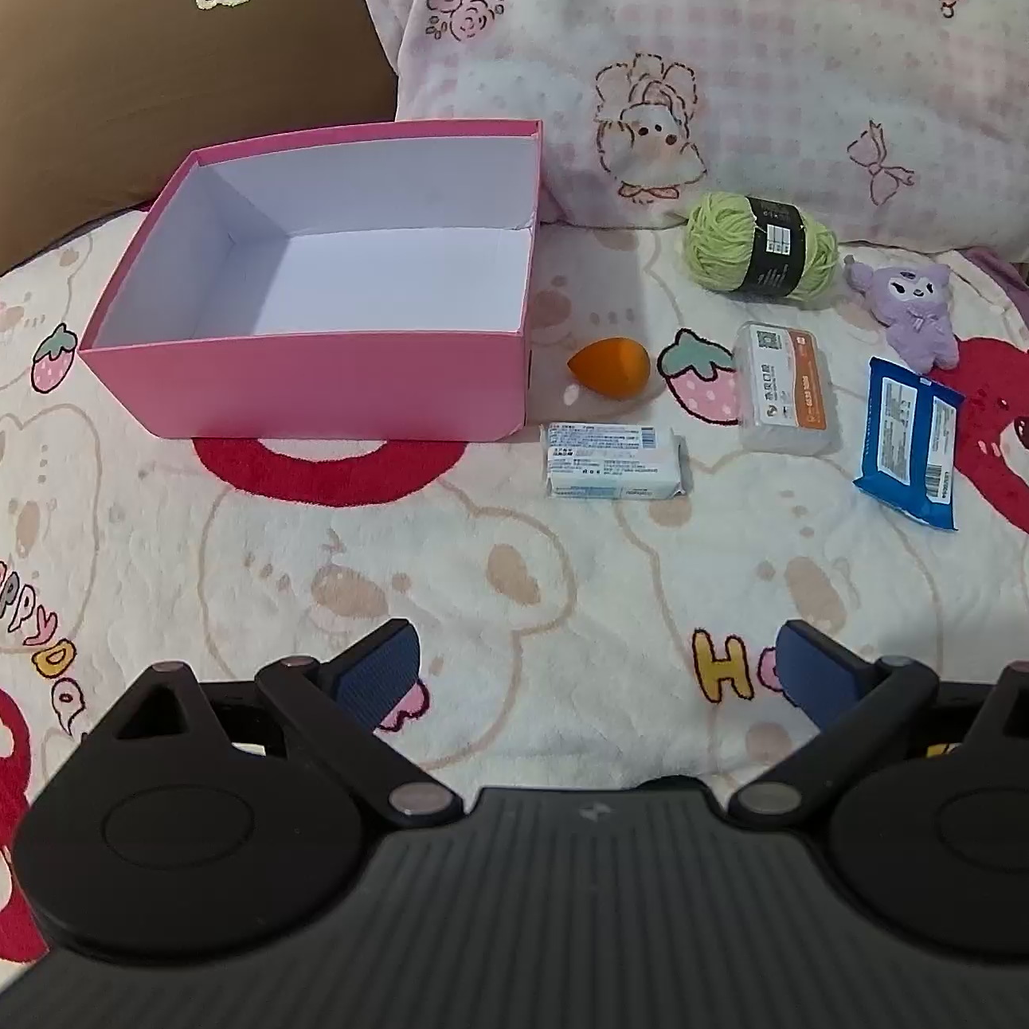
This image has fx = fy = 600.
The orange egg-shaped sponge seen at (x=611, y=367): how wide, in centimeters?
5.5cm
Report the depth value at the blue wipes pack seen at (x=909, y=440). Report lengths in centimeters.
38.6cm
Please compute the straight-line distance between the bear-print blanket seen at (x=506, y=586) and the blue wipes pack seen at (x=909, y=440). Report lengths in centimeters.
29.7cm
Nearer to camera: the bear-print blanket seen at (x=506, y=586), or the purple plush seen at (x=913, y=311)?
the bear-print blanket
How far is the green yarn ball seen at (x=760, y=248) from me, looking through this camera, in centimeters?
39.2cm
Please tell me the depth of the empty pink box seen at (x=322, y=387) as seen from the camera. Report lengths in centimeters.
30.5cm
